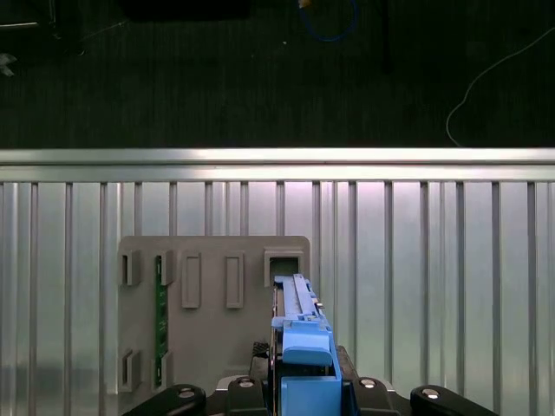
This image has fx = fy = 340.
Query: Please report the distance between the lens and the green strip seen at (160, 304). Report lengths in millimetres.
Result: about 354 mm
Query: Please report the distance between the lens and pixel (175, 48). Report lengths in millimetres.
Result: about 1203 mm
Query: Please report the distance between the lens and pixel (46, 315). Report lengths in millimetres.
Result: about 379 mm
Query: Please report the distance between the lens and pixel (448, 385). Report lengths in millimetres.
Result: about 376 mm
